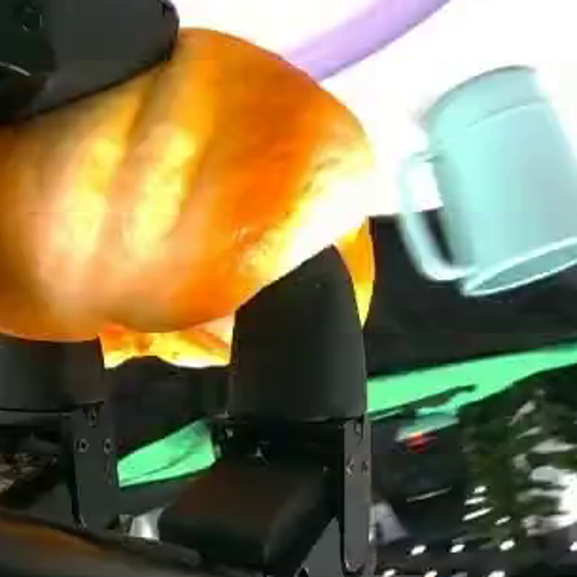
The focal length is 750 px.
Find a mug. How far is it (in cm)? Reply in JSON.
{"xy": [526, 214], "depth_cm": 34.3}
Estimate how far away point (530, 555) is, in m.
4.421
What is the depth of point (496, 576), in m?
4.522
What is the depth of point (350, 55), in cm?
25.8
